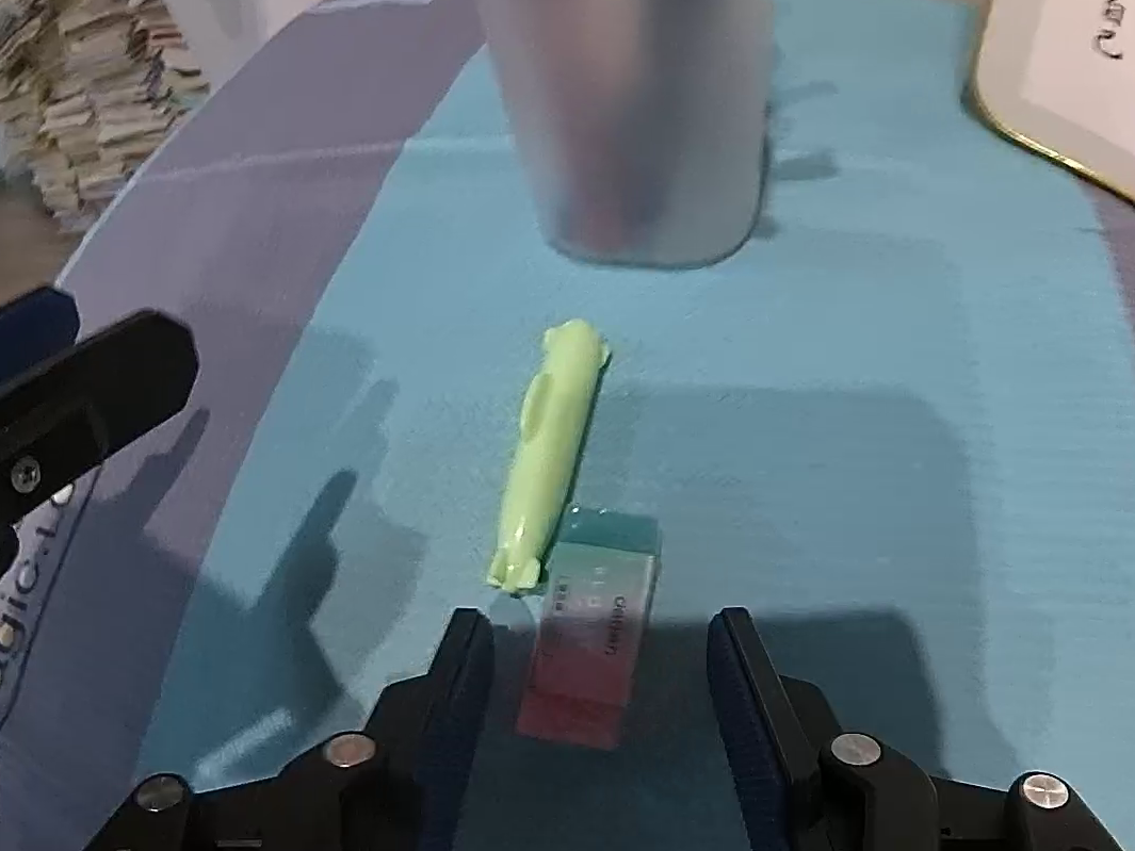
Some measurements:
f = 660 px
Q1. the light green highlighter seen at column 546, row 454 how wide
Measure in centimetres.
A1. about 1.4 centimetres

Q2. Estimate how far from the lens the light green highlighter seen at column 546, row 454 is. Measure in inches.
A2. about 5.6 inches

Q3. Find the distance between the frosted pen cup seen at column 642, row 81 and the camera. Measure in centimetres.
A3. about 12.3 centimetres

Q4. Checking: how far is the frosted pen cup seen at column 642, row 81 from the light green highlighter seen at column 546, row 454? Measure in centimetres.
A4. about 8.4 centimetres

